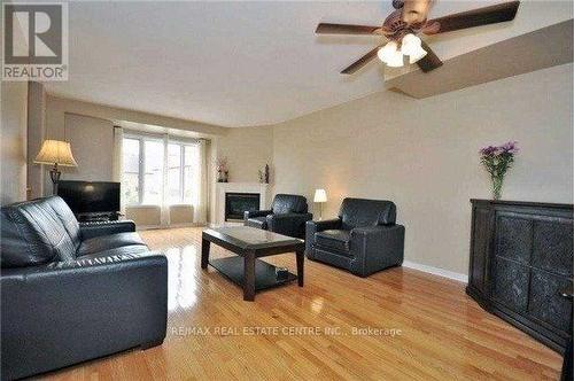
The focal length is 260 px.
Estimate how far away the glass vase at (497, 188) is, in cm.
278.3
